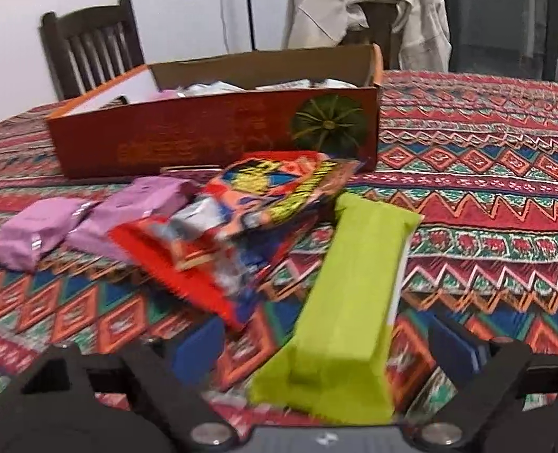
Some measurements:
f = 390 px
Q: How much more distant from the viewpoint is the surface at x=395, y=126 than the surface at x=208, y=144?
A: 6.3 cm
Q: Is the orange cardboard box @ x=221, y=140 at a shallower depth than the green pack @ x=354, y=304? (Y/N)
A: N
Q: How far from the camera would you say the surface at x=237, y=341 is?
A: 17.6 cm
